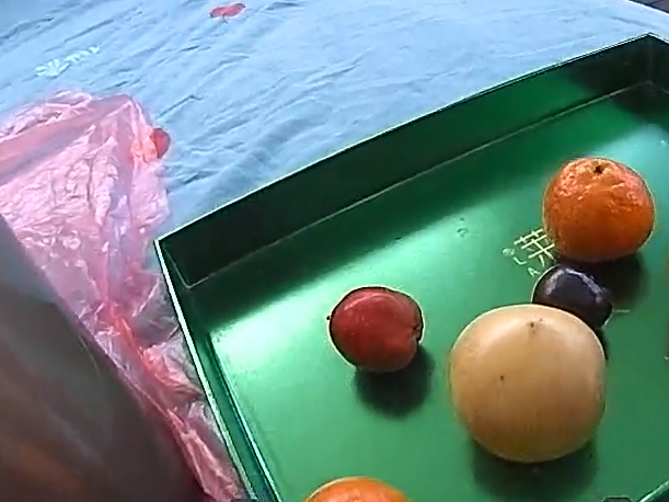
Question: To set a cup down as far from the pear as possible, which side of the image should it go on, right or left?
(A) left
(B) right
Answer: A

Question: Which half of a mirrored copy of this photo contains the pear, right or left?
(A) left
(B) right
Answer: A

